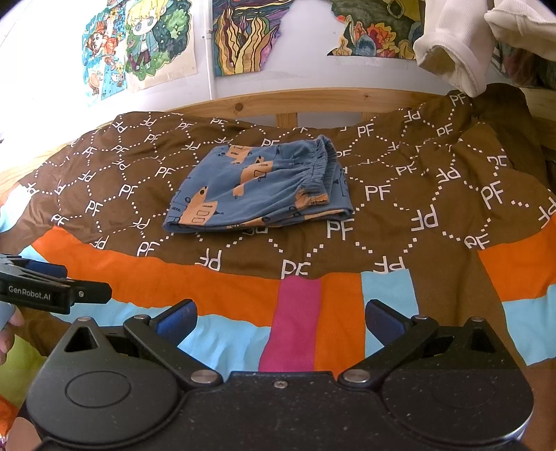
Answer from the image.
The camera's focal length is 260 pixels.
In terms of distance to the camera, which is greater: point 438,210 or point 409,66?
Point 409,66.
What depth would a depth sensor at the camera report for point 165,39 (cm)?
Around 51.7 cm.
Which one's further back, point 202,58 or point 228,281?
Point 202,58.
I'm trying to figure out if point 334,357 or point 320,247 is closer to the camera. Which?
Point 334,357.
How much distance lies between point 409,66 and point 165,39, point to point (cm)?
Around 65.6 cm.
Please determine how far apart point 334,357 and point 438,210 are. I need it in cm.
Around 19.4 cm.
